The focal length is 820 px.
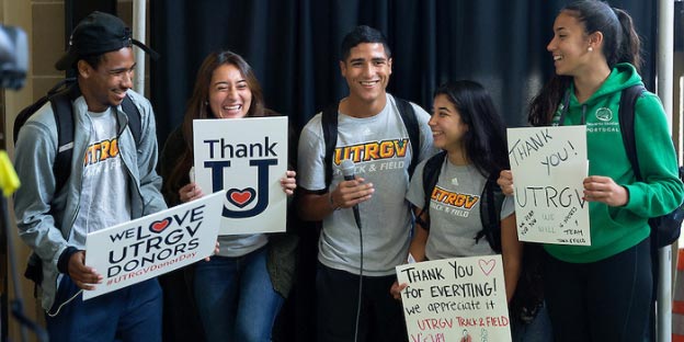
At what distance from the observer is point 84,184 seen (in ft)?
8.12

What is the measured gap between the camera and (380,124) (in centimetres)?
282

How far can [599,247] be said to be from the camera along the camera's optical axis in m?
2.49

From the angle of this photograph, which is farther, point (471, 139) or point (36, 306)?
point (36, 306)

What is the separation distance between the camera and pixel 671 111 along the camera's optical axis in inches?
117

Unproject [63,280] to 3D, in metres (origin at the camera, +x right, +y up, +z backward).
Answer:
(-0.85, -0.33, -2.50)

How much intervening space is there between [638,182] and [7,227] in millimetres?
1824

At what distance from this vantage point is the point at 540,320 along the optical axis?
9.50ft

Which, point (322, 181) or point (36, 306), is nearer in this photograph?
point (322, 181)

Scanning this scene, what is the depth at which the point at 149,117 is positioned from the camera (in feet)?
9.00

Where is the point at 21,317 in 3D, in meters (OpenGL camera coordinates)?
(-0.49, -0.22, -1.26)

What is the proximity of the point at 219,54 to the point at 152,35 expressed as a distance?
59 cm

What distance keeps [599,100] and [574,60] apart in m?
0.14

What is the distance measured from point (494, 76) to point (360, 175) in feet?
2.44

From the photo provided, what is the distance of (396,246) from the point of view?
283 centimetres

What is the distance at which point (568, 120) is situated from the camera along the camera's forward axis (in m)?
2.59

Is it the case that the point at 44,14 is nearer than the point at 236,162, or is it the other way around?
the point at 236,162

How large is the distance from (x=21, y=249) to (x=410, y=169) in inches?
68.5

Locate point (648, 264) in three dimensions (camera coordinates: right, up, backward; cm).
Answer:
(93, -28, -251)

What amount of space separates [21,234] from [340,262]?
1022 mm

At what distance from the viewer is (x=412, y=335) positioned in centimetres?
271
